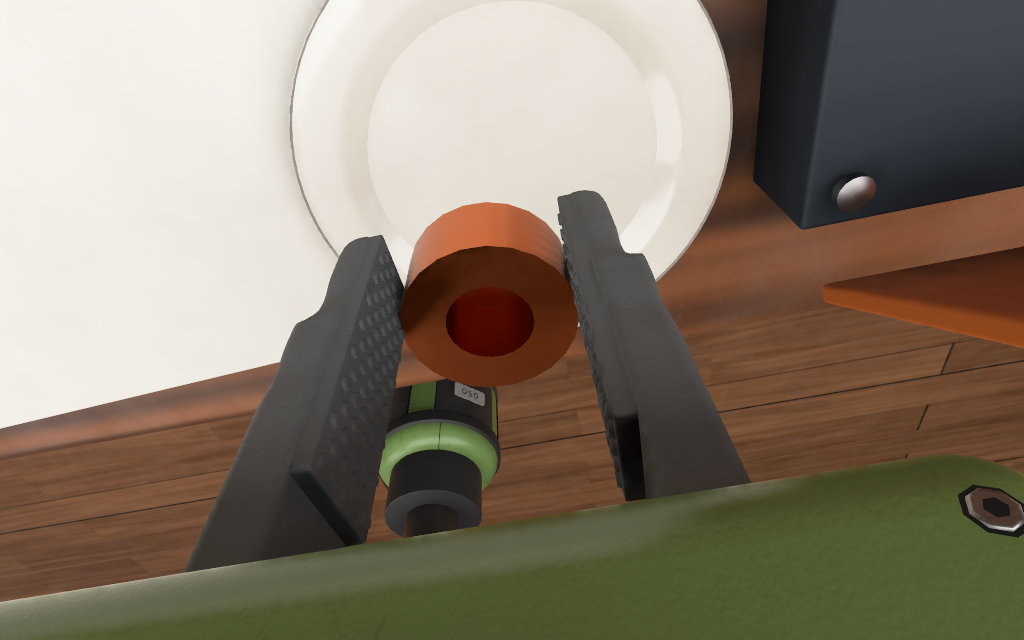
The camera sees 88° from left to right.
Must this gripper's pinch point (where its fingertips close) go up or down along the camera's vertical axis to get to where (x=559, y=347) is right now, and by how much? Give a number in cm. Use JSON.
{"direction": "down", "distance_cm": 3.1}

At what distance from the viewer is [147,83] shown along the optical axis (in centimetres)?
20.5

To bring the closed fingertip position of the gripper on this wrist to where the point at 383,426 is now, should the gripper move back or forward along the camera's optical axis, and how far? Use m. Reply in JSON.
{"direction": "back", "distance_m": 0.037}

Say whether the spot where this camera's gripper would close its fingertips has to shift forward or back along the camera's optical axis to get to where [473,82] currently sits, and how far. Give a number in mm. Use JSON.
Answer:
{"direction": "forward", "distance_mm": 61}

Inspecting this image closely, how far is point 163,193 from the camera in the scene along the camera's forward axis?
0.23 meters

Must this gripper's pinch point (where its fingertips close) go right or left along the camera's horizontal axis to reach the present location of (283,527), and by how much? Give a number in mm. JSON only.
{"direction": "left", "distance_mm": 22}

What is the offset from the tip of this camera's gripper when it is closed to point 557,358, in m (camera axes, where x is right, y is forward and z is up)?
(0.021, -0.006, -0.034)

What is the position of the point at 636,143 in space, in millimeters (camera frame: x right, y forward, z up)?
(53, 223, 75)

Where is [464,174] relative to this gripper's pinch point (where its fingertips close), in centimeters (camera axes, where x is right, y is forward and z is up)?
(-1.2, 8.4, 3.9)

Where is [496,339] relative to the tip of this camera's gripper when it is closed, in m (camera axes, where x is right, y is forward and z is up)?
(0.005, -0.002, -0.029)

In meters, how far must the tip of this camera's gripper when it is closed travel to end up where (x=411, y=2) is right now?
0.10

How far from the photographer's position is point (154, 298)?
266mm

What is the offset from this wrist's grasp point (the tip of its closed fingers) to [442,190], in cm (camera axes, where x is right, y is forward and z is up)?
(-2.2, 8.8, 3.3)

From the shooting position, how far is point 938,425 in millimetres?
1591

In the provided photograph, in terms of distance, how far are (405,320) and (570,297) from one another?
40mm

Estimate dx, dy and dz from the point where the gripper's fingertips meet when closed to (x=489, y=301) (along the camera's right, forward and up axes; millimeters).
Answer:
(2, 9, -19)

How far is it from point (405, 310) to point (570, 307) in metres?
0.04

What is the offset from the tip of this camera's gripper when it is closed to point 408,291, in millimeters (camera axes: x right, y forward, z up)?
(-15, -21, -17)

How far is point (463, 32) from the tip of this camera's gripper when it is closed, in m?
0.10

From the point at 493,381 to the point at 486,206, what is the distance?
0.05 m
